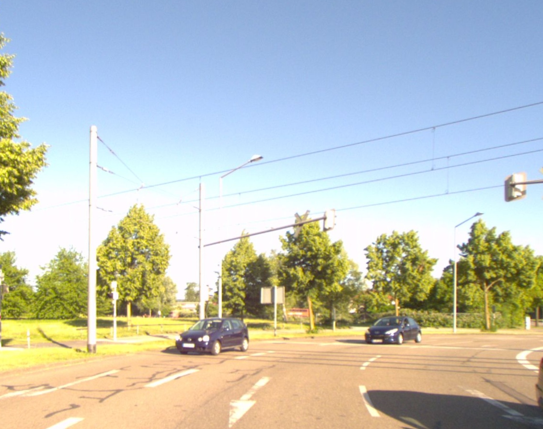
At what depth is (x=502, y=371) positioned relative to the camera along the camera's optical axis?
12.7m

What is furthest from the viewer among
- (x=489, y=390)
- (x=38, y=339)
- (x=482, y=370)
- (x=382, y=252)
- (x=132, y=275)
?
(x=382, y=252)

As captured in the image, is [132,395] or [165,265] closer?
[132,395]

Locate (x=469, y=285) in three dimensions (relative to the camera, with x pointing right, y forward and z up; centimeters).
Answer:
(1751, 4319, -683)

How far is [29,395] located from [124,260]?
2376 cm

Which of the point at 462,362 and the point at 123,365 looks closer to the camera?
the point at 123,365

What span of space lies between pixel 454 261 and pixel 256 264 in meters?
19.4

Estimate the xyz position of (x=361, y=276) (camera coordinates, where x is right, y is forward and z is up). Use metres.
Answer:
(8.81, 46.55, -6.49)

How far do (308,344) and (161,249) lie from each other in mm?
13646

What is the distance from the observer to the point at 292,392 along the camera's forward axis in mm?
8754

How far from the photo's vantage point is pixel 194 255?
22.4 metres

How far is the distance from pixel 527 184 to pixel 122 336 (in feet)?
74.5

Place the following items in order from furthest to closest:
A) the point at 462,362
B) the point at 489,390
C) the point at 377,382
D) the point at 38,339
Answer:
the point at 38,339 > the point at 462,362 > the point at 377,382 > the point at 489,390

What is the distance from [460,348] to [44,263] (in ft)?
166

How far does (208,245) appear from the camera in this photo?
76.3ft

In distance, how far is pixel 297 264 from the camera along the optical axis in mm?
36020

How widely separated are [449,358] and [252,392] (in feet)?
33.2

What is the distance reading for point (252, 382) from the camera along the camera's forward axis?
32.7 ft

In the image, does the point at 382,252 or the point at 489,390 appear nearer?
the point at 489,390

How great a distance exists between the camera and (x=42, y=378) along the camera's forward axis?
10000 millimetres

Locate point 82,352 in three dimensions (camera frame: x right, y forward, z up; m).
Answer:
(-8.05, 16.87, -5.71)

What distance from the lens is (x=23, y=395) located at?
309 inches

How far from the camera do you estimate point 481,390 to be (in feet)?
31.5
